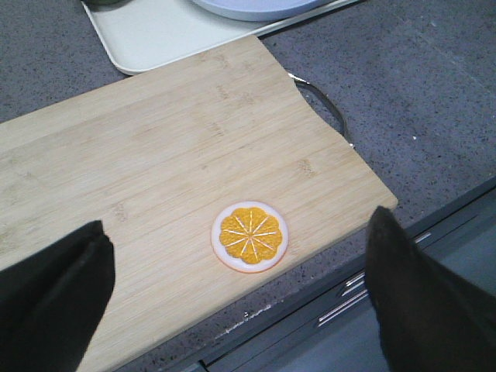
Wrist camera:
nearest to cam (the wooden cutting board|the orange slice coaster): orange slice coaster
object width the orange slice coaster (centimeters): 5.7
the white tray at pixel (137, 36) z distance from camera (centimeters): 43.6
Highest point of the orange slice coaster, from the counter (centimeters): 1.8
